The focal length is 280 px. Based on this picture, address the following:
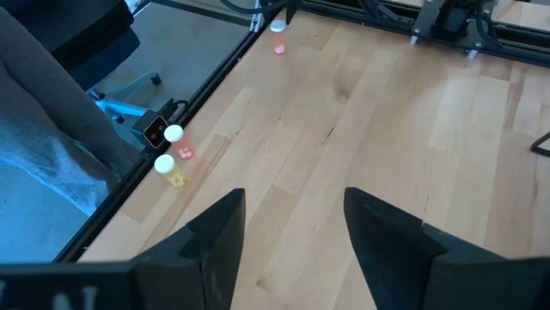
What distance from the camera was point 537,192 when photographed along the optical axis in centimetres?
37.4

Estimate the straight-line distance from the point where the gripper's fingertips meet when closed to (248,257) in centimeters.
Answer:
28.7

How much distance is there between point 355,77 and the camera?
51.8 centimetres

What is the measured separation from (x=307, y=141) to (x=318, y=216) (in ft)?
0.414

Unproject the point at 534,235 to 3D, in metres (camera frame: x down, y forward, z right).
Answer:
(0.105, 0.346, 0.331)

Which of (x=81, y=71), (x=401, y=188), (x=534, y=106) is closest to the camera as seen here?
(x=401, y=188)

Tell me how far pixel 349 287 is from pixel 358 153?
19.3cm

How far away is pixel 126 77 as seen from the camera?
6.025 feet

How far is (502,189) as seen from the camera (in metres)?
0.381

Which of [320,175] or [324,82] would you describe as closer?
[320,175]

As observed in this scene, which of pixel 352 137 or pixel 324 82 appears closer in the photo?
pixel 352 137

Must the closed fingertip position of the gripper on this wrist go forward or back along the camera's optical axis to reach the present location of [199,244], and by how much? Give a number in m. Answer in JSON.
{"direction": "back", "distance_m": 0.045}

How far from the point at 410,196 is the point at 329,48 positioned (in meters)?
0.336

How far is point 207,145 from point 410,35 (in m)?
0.460

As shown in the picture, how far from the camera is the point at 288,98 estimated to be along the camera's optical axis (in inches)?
19.87

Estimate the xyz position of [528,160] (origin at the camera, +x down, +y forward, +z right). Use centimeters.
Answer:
(1.2, 39.9, 37.3)

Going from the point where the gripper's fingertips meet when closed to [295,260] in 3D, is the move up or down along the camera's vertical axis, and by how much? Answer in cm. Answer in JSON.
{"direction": "down", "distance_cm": 12.1}

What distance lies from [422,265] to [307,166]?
36.6cm

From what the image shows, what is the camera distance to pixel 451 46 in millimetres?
515

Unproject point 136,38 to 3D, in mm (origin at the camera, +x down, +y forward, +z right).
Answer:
(-474, 1140, -569)

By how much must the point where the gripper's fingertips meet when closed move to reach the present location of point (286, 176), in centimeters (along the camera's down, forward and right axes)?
(1.8, 31.3, 1.0)

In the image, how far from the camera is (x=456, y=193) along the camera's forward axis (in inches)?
15.12

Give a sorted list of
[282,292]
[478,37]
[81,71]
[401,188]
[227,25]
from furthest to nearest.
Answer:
1. [227,25]
2. [81,71]
3. [478,37]
4. [401,188]
5. [282,292]

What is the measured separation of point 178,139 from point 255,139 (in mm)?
123

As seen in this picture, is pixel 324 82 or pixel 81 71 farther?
pixel 81 71

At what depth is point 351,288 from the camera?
33.6 cm

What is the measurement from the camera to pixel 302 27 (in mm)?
612
